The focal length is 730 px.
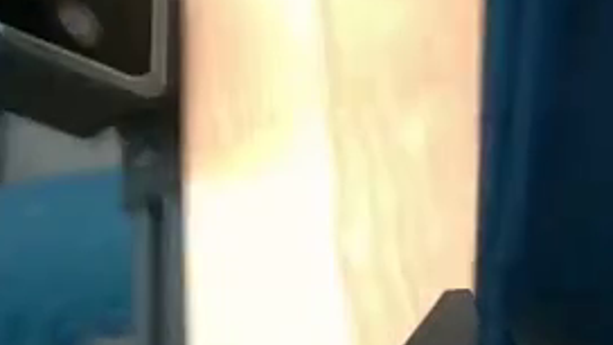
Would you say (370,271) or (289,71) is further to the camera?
(289,71)

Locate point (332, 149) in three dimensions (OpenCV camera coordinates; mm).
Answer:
(6, -5, 157)

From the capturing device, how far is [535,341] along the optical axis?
8.1 centimetres

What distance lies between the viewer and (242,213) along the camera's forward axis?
6.68 inches

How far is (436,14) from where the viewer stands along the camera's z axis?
5.82 inches

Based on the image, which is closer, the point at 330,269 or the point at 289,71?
the point at 330,269

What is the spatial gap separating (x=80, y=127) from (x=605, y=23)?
0.13 m

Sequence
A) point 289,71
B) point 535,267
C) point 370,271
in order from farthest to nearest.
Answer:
1. point 289,71
2. point 370,271
3. point 535,267

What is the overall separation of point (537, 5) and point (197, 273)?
97mm

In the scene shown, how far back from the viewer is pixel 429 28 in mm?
148

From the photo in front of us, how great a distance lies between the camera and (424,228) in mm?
136

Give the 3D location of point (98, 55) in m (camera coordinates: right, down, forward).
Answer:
(-0.047, -0.027, 0.179)

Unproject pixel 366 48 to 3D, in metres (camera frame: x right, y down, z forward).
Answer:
(0.013, -0.027, 0.158)

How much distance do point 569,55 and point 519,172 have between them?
0.075ft

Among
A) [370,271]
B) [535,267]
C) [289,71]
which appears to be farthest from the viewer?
[289,71]

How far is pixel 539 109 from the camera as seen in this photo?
4.87 inches

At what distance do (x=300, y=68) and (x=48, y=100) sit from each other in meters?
0.06

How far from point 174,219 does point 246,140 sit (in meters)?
0.03

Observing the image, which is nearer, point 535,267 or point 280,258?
point 535,267

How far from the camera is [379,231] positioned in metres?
0.14

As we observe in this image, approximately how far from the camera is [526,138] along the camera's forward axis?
124mm

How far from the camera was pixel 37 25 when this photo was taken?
0.569 feet

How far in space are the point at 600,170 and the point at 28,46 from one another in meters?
0.12
